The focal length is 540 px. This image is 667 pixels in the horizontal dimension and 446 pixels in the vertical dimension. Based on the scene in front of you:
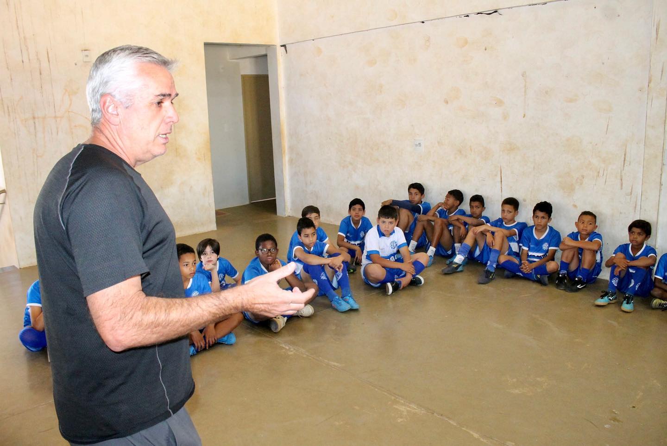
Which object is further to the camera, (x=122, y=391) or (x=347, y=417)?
(x=347, y=417)

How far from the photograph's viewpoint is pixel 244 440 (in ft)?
9.16

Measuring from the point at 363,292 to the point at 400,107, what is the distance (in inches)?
104

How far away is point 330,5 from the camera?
280 inches

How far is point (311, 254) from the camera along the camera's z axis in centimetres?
477

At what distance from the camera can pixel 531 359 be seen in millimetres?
3582

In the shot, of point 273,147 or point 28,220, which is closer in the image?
point 28,220

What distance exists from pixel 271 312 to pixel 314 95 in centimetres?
664

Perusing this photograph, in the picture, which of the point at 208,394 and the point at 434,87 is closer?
the point at 208,394

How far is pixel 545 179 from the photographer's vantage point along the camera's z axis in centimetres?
538

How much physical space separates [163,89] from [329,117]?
622 centimetres

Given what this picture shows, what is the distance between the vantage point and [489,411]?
2.98 meters

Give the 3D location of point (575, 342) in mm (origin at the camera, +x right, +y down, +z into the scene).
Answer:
(1722, 845, 3816)

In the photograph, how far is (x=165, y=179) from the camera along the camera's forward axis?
23.4 ft

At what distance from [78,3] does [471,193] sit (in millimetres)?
5011

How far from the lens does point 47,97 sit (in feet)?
20.1

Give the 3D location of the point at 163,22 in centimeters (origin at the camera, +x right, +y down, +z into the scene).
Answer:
(-217, -256, 685)

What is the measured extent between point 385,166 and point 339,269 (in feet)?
8.80

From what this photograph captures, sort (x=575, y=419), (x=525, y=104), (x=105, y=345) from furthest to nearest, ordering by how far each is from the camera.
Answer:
(x=525, y=104) → (x=575, y=419) → (x=105, y=345)

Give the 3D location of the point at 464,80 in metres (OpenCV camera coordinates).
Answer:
(1.44, -1.56, 5.90)

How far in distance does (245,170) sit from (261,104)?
47.0 inches

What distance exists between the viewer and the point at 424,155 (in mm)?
6438

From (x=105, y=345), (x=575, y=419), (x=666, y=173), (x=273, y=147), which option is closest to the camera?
(x=105, y=345)
